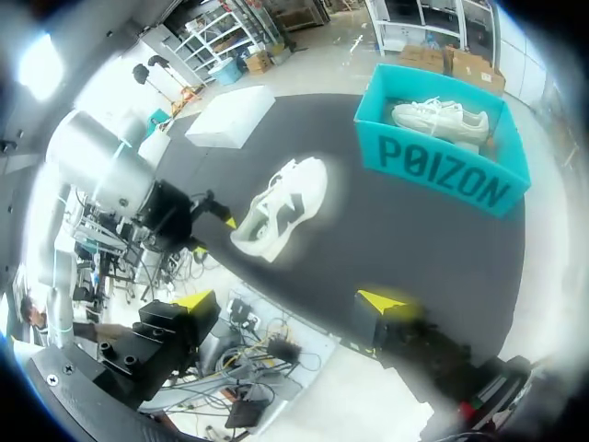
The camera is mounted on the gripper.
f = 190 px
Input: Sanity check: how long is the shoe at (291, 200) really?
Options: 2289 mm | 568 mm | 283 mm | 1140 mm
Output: 283 mm
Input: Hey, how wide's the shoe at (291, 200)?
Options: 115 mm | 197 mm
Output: 115 mm
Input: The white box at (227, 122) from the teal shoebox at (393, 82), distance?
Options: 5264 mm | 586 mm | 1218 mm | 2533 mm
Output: 586 mm
